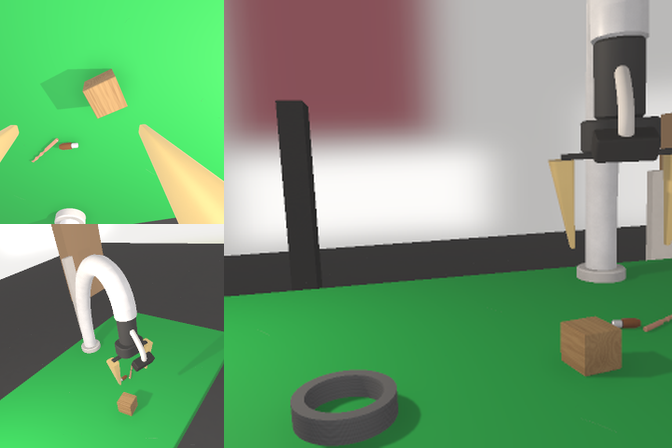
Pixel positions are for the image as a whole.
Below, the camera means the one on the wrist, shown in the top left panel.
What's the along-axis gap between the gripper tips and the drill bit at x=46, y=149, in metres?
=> 0.143 m
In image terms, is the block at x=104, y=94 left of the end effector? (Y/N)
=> N
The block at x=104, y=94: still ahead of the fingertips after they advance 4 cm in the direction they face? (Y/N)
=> Y
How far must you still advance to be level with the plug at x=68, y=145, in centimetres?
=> 13.7 cm
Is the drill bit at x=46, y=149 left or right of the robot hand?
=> left
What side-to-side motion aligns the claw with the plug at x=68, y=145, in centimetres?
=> 3.7 cm left
